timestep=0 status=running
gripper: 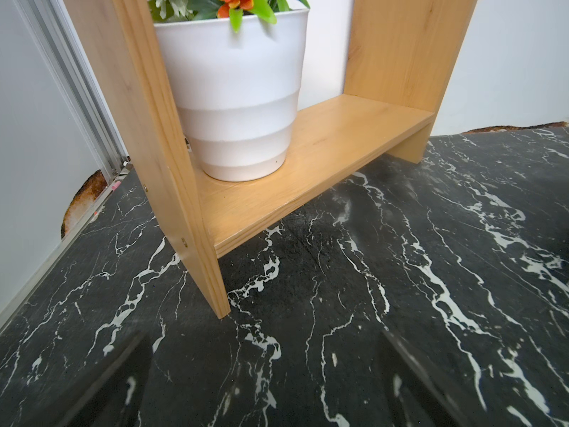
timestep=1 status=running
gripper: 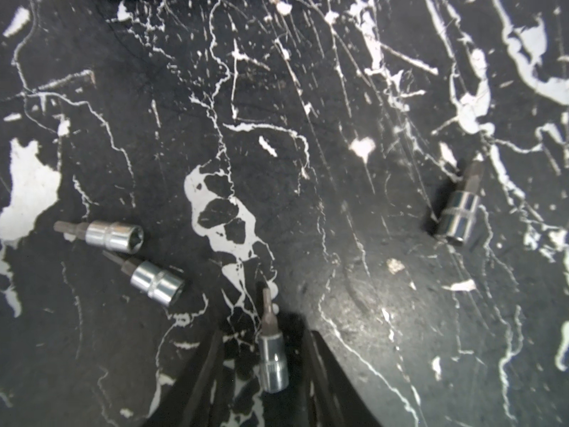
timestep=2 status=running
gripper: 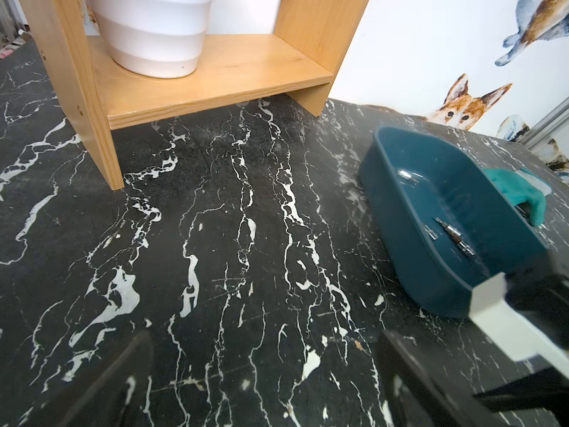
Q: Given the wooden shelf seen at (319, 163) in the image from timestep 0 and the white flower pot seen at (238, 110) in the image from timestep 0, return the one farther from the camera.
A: The wooden shelf.
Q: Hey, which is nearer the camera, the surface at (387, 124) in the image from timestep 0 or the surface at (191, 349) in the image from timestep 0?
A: The surface at (191, 349) in the image from timestep 0.
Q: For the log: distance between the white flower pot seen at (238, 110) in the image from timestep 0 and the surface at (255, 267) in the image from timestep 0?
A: 0.143 meters.
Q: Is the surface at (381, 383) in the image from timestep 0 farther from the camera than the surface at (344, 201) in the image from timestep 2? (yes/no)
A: No.
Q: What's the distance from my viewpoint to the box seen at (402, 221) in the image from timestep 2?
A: 0.265 meters.
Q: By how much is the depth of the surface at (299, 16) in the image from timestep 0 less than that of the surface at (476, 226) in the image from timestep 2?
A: 0.191 meters.
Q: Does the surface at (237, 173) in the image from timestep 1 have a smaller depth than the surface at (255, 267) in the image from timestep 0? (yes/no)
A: Yes.
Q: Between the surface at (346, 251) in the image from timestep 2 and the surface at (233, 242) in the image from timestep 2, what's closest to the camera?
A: The surface at (233, 242) in the image from timestep 2.
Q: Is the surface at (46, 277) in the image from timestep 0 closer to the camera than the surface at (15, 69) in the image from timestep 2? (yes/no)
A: Yes.
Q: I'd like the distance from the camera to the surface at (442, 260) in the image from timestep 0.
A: 0.249 meters.
